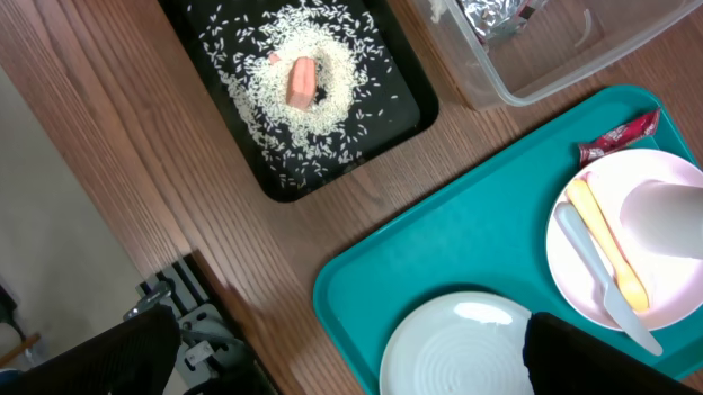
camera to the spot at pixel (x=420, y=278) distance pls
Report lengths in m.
0.387 metres

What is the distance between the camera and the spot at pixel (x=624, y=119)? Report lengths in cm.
37.6 centimetres

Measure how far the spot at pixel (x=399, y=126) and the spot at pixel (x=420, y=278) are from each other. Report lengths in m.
0.161 metres

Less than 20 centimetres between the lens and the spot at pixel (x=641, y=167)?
no

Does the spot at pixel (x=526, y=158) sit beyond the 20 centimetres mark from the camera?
yes

